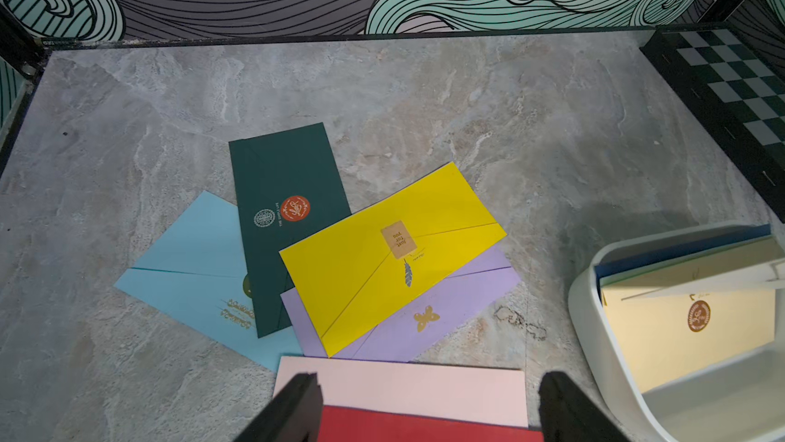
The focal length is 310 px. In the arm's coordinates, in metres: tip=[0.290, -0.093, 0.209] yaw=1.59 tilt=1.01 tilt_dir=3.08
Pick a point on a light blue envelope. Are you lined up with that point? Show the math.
Light blue envelope: at (186, 277)
Going straight down, the gripper lands at: (401, 395)
Gap right in the image ≈ -0.213 m
Gap up in the image ≈ 0.096 m
Image right, in the arm's axes = (cos(yaw), sin(yaw)) = (cos(1.59), sin(1.59)) = (-0.019, 1.000)
Image up, in the arm's axes = (-sin(yaw), cos(yaw)) = (-1.000, -0.019)
Move = gap right · image right + gap up · image up = -0.213 · (-0.019, 1.000) + 0.096 · (-1.000, -0.019) = (-0.092, -0.215) m
Target = tip + move = (0.290, -0.093) + (-0.092, -0.215) = (0.198, -0.308) m
Distance to move = √((-0.092)² + (-0.215)²) = 0.234 m
Lined up (within 0.02 m)? 0.234 ≥ 0.02, so no
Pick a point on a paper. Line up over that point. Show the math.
Paper: at (482, 395)
Going straight down, the gripper lands at: (401, 395)
Gap right in the image ≈ 0.073 m
Gap up in the image ≈ 0.000 m
Image right, in the arm's axes = (cos(yaw), sin(yaw)) = (cos(1.59), sin(1.59)) = (-0.019, 1.000)
Image up, in the arm's axes = (-sin(yaw), cos(yaw)) = (-1.000, -0.019)
Move = gap right · image right + gap up · image up = 0.073 · (-0.019, 1.000) + 0.000 · (-1.000, -0.019) = (-0.001, 0.073) m
Target = tip + move = (0.290, -0.093) + (-0.001, 0.073) = (0.289, -0.020) m
Distance to move = √((-0.001)² + 0.073²) = 0.073 m
Lined up before moving (within 0.02 m)? 0.073 ≥ 0.02, so no
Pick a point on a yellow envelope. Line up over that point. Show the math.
Yellow envelope: at (369, 264)
Going straight down, the gripper lands at: (401, 395)
Gap right in the image ≈ -0.037 m
Gap up in the image ≈ 0.112 m
Image right, in the arm's axes = (cos(yaw), sin(yaw)) = (cos(1.59), sin(1.59)) = (-0.019, 1.000)
Image up, in the arm's axes = (-sin(yaw), cos(yaw)) = (-1.000, -0.019)
Move = gap right · image right + gap up · image up = -0.037 · (-0.019, 1.000) + 0.112 · (-1.000, -0.019) = (-0.111, -0.039) m
Target = tip + move = (0.290, -0.093) + (-0.111, -0.039) = (0.179, -0.132) m
Distance to move = √((-0.111)² + (-0.039)²) = 0.118 m
Lined up before moving (within 0.02 m)? 0.118 ≥ 0.02, so no
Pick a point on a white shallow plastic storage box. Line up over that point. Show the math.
White shallow plastic storage box: at (723, 411)
Going straight down, the gripper lands at: (401, 395)
Gap right in the image ≈ 0.309 m
Gap up in the image ≈ -0.014 m
Image right, in the arm's axes = (cos(yaw), sin(yaw)) = (cos(1.59), sin(1.59)) = (-0.019, 1.000)
Image up, in the arm's axes = (-sin(yaw), cos(yaw)) = (-1.000, -0.019)
Move = gap right · image right + gap up · image up = 0.309 · (-0.019, 1.000) + (-0.014) · (-1.000, -0.019) = (0.008, 0.309) m
Target = tip + move = (0.290, -0.093) + (0.008, 0.309) = (0.298, 0.216) m
Distance to move = √(0.008² + 0.309²) = 0.309 m
Lined up before moving (within 0.02 m)? 0.309 ≥ 0.02, so no
